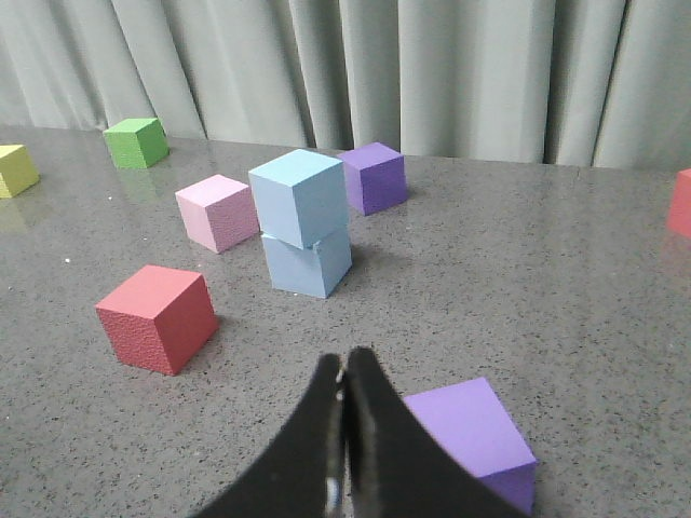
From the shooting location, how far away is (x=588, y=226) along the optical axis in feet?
1.816

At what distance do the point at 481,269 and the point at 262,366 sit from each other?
22.5 centimetres

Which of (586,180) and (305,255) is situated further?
(586,180)

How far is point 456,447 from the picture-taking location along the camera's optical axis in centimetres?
27.8

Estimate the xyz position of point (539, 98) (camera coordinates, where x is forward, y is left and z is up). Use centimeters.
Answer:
(65.8, -24.2, 18.2)

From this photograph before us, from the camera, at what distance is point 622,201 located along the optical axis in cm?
58.8

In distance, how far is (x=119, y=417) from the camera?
0.404 meters

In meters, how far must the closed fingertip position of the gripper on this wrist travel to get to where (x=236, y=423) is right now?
0.296

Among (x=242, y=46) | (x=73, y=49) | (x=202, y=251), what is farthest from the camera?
(x=73, y=49)

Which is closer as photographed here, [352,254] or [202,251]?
[352,254]

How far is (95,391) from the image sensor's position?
430mm

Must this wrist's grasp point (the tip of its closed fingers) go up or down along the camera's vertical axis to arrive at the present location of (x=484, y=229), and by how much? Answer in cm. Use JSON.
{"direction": "up", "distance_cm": 5.1}

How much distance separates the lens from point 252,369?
0.430m

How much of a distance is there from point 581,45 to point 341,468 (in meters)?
0.650

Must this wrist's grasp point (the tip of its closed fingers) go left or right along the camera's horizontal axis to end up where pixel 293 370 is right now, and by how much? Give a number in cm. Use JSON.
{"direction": "left", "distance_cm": 4.2}

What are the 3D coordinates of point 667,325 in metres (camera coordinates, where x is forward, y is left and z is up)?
(0.420, -0.255, -0.062)

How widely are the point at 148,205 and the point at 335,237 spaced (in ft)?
1.127

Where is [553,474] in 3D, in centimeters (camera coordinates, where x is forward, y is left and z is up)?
(32.4, -12.8, -13.8)

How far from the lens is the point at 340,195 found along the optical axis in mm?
475

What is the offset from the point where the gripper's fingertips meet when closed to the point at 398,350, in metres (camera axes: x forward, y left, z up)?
(0.314, -0.043, -0.052)

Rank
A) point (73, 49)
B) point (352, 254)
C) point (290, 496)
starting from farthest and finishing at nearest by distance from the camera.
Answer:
point (73, 49)
point (352, 254)
point (290, 496)

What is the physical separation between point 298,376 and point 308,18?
1.739 feet

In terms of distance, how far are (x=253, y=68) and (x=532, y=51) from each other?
406 mm

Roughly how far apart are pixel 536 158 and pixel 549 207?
0.427 feet

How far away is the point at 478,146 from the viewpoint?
0.739m

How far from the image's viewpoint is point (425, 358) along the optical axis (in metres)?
0.419

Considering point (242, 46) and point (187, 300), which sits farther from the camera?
point (242, 46)
